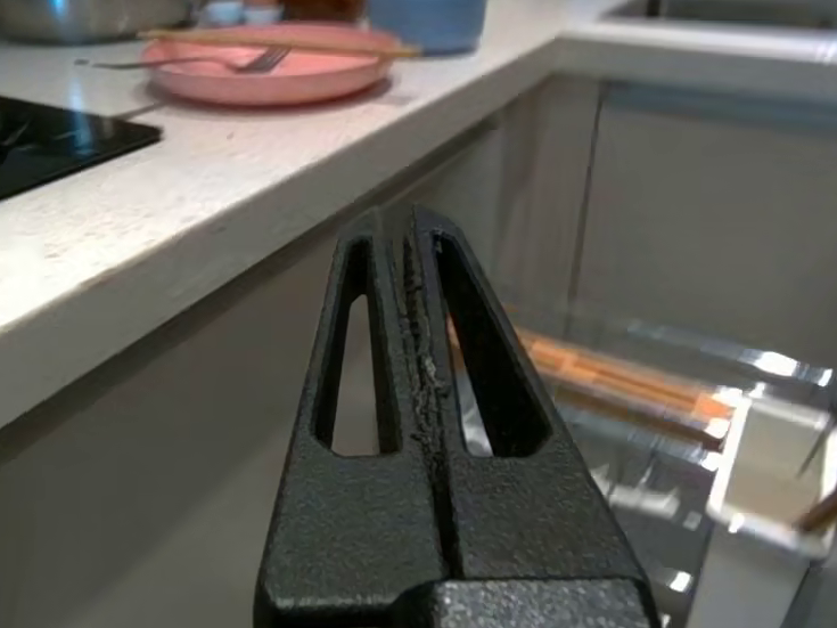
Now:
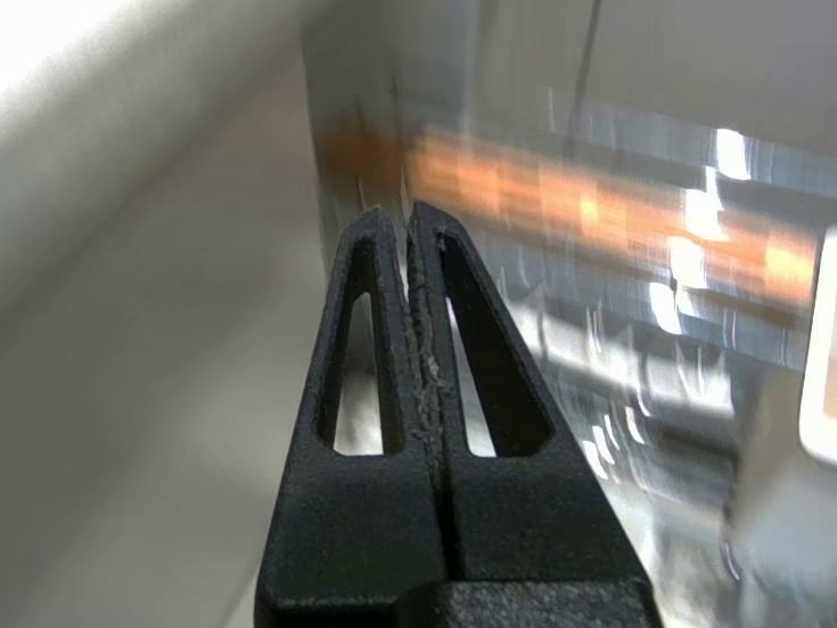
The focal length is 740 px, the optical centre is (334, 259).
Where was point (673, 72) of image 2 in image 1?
[638, 276]
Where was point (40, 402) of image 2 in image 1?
[220, 380]
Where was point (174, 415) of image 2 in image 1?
[277, 433]
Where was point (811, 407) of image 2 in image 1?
[716, 488]
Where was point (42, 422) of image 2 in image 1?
[218, 394]
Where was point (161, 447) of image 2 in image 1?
[266, 452]
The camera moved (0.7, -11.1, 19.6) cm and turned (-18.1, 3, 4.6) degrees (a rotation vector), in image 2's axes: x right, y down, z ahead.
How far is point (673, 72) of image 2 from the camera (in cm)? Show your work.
In image 1: (638, 276)
Lens distortion: small
Without the rotation = (638, 276) rotated by (18.1, -3, -4.6) degrees = (598, 14)
Parallax in x = 598 - 673 = -75 px
Pixels from centre = 598 - 334 = 264 px
Depth = (focal length * move right - pixels from centre * move ahead) / parallax = (740 * 0.7 - 264 * 19.6) / (-75) = (518 - 5174.4) / (-75) = -4656.4 / (-75) = 62.1 cm
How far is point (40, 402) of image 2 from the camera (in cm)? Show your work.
In image 1: (220, 380)
Lens distortion: small
Without the rotation = (220, 380) rotated by (18.1, -3, -4.6) degrees = (181, 155)
Parallax in y = 155 - 402 = -247 px
Pixels from centre = 155 - 259 = -104 px
Depth = (focal length * move down - pixels from centre * move ahead) / parallax = (740 * (-11.1) - (-104) * 19.6) / (-247) = (-8214 - (-2038.4)) / (-247) = -6175.6 / (-247) = 25.0 cm
